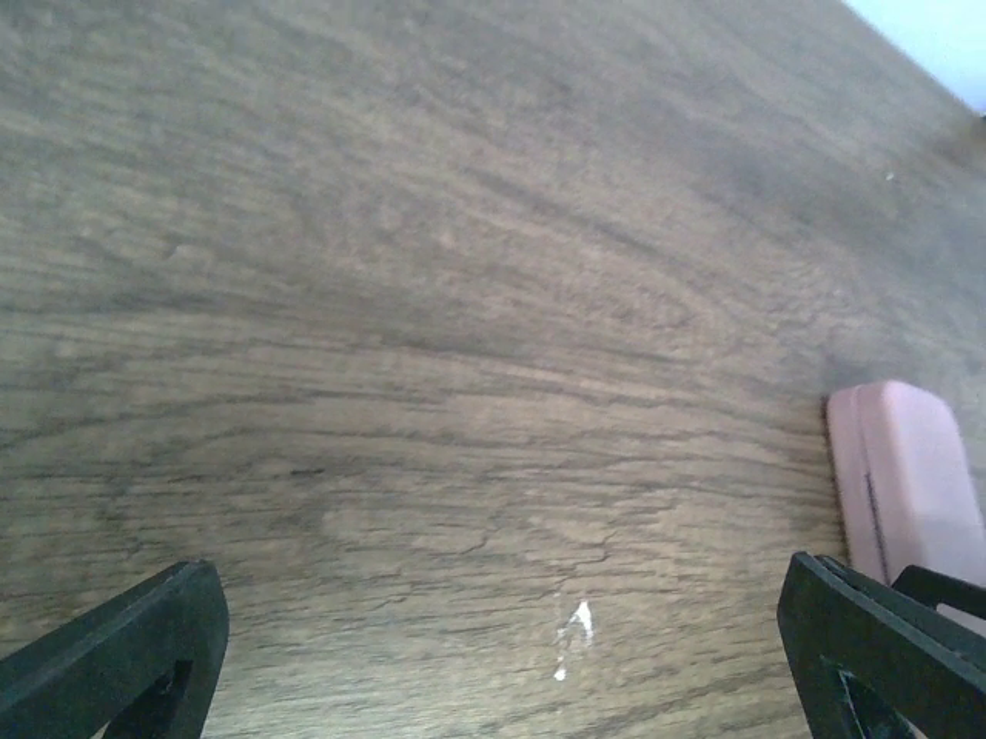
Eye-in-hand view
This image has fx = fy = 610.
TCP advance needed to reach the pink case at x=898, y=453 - 0.15 m.
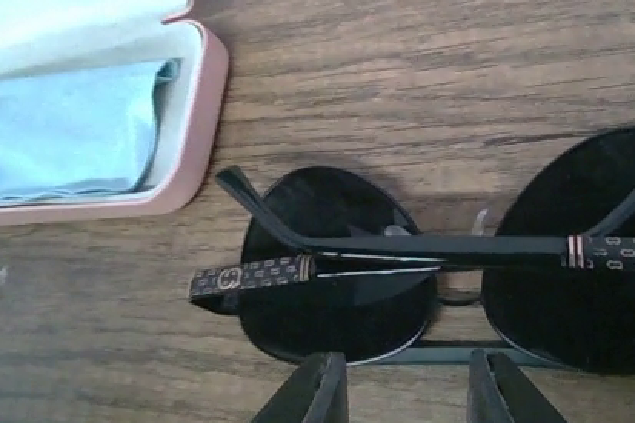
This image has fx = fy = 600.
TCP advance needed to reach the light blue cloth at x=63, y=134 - 0.14 m.
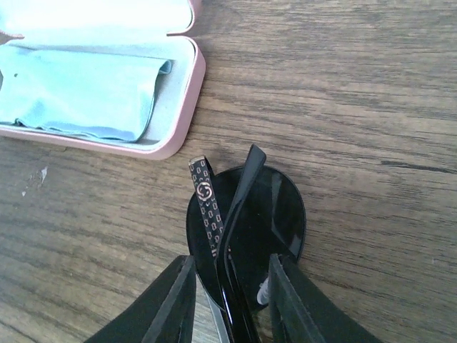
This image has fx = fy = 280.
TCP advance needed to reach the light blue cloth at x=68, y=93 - 0.10 m.
